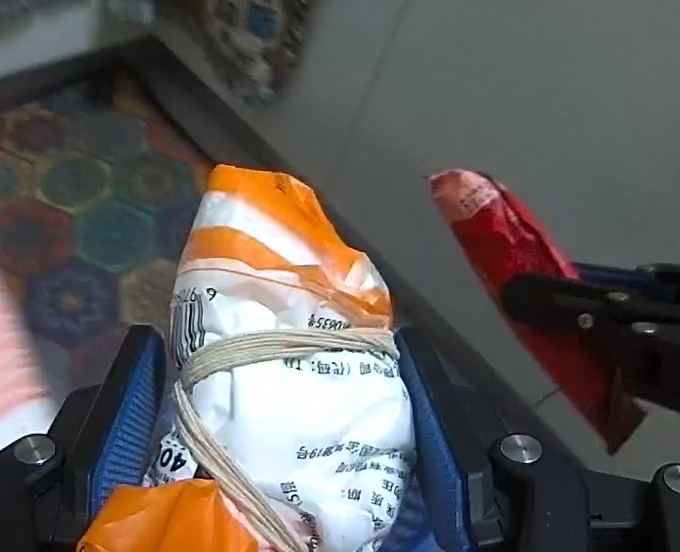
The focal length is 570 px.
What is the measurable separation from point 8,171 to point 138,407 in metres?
0.847

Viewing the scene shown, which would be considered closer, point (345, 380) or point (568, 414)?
point (345, 380)

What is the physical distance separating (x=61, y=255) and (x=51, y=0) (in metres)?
0.384

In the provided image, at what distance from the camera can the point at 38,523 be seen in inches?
2.54

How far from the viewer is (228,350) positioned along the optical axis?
0.342 feet

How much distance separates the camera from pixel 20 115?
846 mm

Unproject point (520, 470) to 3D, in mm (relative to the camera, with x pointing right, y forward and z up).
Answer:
(27, 77, -29)

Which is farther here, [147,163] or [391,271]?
[147,163]

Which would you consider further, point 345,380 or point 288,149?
point 288,149

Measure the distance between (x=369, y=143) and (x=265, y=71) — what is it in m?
0.169

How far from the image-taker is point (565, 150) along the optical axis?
51.0cm

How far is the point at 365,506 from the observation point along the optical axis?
0.092 metres

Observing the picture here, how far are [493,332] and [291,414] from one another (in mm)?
602

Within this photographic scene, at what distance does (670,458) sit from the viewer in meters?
0.527

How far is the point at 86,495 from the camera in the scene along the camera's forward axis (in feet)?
0.232

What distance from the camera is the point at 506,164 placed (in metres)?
0.565

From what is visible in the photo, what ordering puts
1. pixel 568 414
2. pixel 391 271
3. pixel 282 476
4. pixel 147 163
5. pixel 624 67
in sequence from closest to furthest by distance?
1. pixel 282 476
2. pixel 624 67
3. pixel 568 414
4. pixel 391 271
5. pixel 147 163

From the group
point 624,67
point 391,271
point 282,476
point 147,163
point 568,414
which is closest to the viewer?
point 282,476

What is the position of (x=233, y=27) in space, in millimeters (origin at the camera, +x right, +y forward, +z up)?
(-137, 688, 326)

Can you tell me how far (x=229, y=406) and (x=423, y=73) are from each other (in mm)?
558

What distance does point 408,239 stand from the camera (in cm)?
70.5

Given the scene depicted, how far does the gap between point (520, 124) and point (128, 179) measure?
0.605 m

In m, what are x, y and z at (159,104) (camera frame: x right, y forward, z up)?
(-0.334, 0.981, 0.316)
